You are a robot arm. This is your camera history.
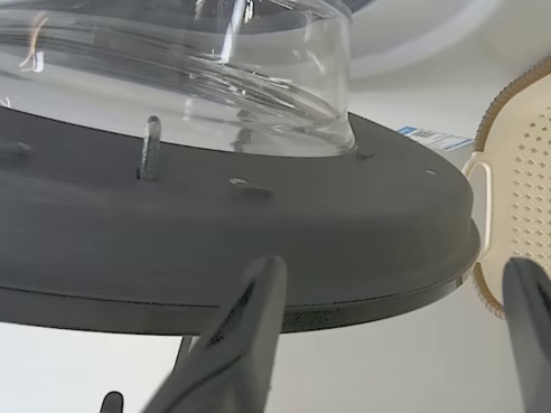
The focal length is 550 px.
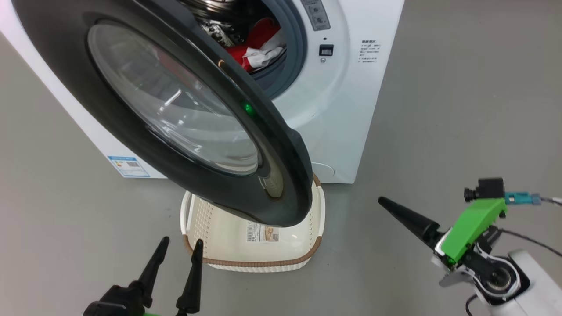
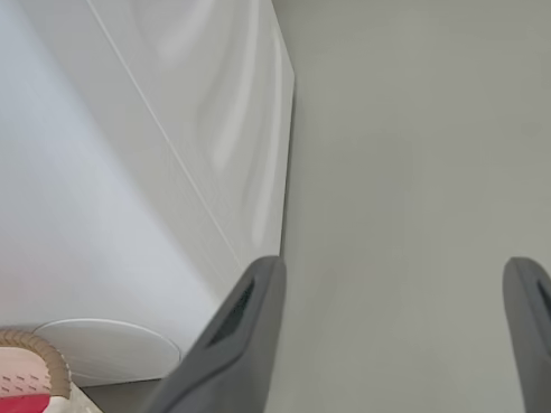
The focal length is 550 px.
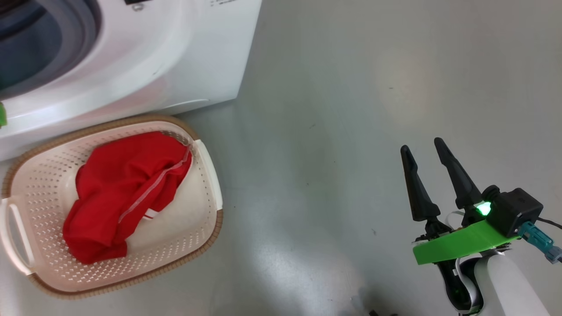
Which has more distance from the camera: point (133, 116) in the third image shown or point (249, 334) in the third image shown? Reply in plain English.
It's point (133, 116) in the third image shown.
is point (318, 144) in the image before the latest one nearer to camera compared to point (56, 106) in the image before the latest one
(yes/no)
No.
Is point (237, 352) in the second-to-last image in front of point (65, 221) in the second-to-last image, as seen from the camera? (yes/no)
Yes.
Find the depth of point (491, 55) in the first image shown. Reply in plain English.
Close to 18.5 inches.
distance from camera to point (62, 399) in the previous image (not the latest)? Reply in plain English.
About 14.3 inches.
